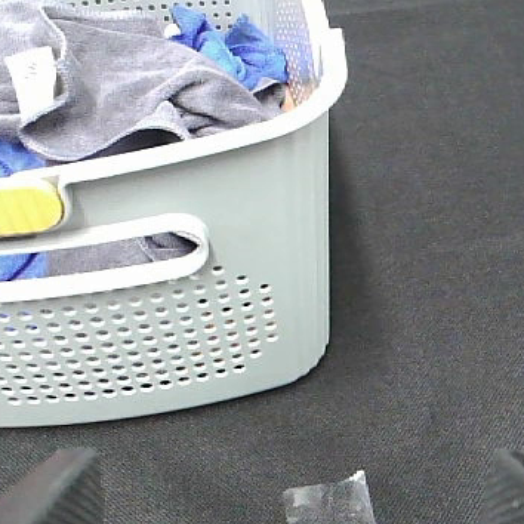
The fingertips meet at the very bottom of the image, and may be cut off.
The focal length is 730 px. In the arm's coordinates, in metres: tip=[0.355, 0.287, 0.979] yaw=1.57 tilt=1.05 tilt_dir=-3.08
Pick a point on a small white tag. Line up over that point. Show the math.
Small white tag: pixel (34, 76)
Spot straight below the gripper: below the image
Gap right in the image: about -0.157 m
Gap up in the image: about 0.317 m
Image right, in the arm's axes = (cos(yaw), sin(yaw)) = (cos(1.57), sin(1.57)) = (0.001, 1.000)
Image up, in the arm's axes = (-sin(yaw), cos(yaw)) = (-1.000, 0.001)
Move = gap right * image right + gap up * image up = -0.157 * (0.001, 1.000) + 0.317 * (-1.000, 0.001) = (-0.317, -0.157) m
New position = tip + move = (0.355, 0.287) + (-0.317, -0.157) = (0.038, 0.130) m
Length of the move = sqrt((-0.317)^2 + (-0.157)^2) = 0.354 m
Already lined up (within 0.02 m)? 0.354 >= 0.02, so no
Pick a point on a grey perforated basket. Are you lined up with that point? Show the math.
Grey perforated basket: pixel (122, 335)
Spot straight below the gripper: below the image
Gap right in the image: about -0.095 m
Gap up in the image: about 0.161 m
Image right, in the arm's axes = (cos(yaw), sin(yaw)) = (cos(1.57), sin(1.57)) = (0.001, 1.000)
Image up, in the arm's axes = (-sin(yaw), cos(yaw)) = (-1.000, 0.001)
Move = gap right * image right + gap up * image up = -0.095 * (0.001, 1.000) + 0.161 * (-1.000, 0.001) = (-0.161, -0.095) m
New position = tip + move = (0.355, 0.287) + (-0.161, -0.095) = (0.194, 0.192) m
Length of the move = sqrt((-0.161)^2 + (-0.095)^2) = 0.187 m
Lined up (within 0.02 m)? 0.187 >= 0.02, so no
